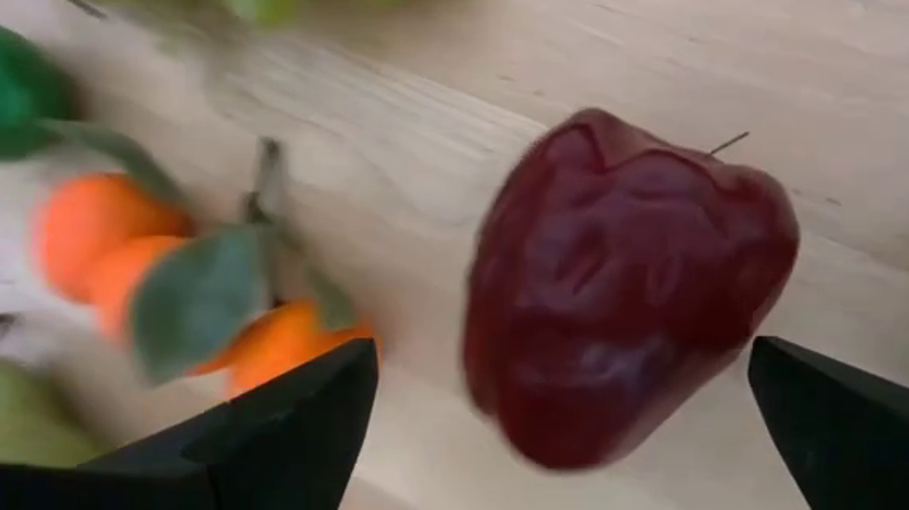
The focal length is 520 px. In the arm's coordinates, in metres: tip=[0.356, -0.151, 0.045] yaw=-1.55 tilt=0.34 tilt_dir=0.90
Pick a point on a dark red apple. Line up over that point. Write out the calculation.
Dark red apple: at (629, 282)
Where the gripper would land: (561, 356)
Gap right in the image ≈ 0.013 m
Gap up in the image ≈ 0.019 m
Image right, in the arm's axes = (cos(yaw), sin(yaw)) = (cos(-1.55), sin(-1.55)) = (0.021, -1.000)
Image up, in the arm's axes = (-sin(yaw), cos(yaw)) = (1.000, 0.021)
Move = gap right * image right + gap up * image up = 0.013 * (0.021, -1.000) + 0.019 * (1.000, 0.021) = (0.019, -0.013) m
Goal = tip + move = (0.356, -0.151) + (0.019, -0.013) = (0.375, -0.164) m
Length of the move = sqrt(0.019^2 + (-0.013)^2) = 0.023 m
Lined up to begin with (within 0.02 m)? 0.023 >= 0.02, so no
